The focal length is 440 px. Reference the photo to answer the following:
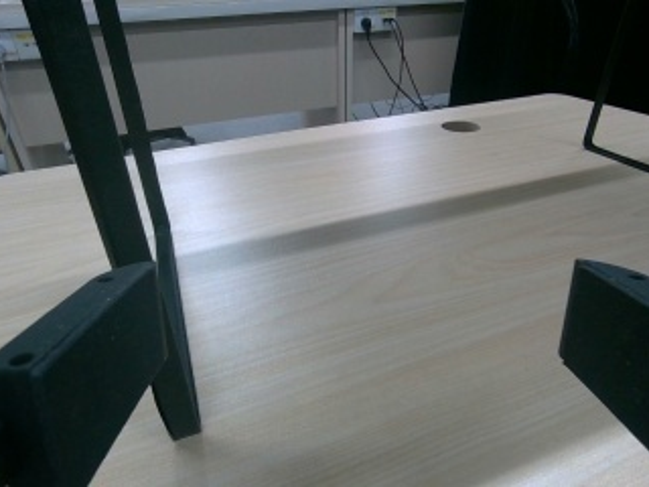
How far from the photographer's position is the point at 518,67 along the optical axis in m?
1.463

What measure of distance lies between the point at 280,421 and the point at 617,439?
0.483ft

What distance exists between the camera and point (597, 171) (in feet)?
1.433

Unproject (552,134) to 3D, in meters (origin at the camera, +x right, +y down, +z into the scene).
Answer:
(0.281, -0.134, 0.539)

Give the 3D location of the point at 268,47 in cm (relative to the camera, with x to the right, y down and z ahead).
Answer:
(-20.2, -70.9, 158.6)

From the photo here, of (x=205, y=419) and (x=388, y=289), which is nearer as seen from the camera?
(x=205, y=419)

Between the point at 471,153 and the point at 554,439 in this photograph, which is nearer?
the point at 554,439

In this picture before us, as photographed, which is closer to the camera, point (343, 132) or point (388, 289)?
point (388, 289)

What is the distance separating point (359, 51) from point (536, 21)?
634 millimetres

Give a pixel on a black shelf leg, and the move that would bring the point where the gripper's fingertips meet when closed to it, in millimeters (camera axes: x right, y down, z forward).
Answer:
[114,203], offset (-68, -17, 8)

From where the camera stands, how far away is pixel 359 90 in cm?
180.0

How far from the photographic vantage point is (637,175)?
0.424 m

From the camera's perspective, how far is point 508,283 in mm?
281

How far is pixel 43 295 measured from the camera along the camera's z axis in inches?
12.00

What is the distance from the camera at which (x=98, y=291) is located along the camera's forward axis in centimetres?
7.8

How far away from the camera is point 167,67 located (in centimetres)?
151.2

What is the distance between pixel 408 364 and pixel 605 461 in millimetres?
91

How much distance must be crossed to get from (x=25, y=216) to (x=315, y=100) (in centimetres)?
144.1
